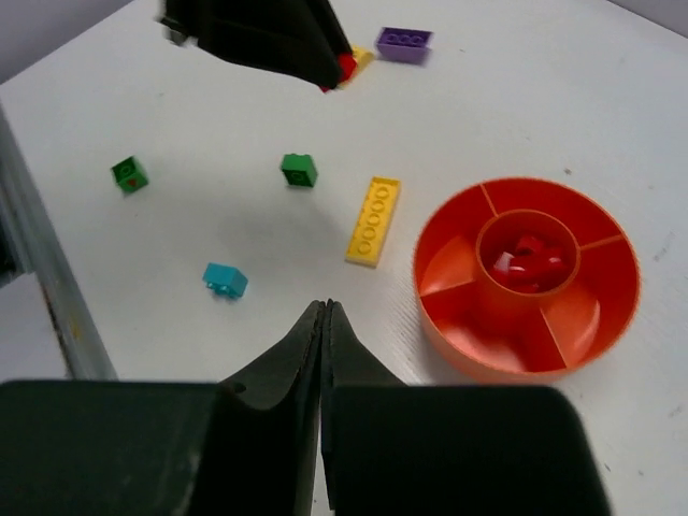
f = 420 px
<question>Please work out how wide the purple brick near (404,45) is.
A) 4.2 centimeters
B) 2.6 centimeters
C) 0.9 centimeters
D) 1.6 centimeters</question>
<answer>A</answer>
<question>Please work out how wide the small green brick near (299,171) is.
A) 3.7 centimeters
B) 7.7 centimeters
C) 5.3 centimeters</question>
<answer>A</answer>
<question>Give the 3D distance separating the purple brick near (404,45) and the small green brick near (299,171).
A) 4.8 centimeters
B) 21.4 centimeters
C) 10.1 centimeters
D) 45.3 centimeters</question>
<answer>B</answer>
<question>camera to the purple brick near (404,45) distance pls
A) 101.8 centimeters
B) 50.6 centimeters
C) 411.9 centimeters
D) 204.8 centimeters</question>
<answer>B</answer>
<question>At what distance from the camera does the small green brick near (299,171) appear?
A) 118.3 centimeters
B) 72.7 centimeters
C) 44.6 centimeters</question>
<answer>C</answer>
